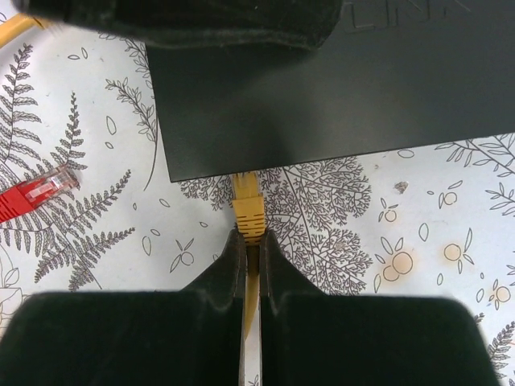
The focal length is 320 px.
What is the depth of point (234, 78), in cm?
11.7
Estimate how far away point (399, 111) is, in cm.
11.6
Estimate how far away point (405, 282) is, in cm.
15.4
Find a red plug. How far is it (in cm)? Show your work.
Position in the image: (26, 196)
Edges: (28, 181), (40, 204)
Size in pixels = √((40 − 28)² + (204 − 181)²) = 26 px
Real size ≈ 1.1 cm
Distance from the camera = focal length × real size / size in pixels = 320 × 1.1 / 26 = 13.5 cm
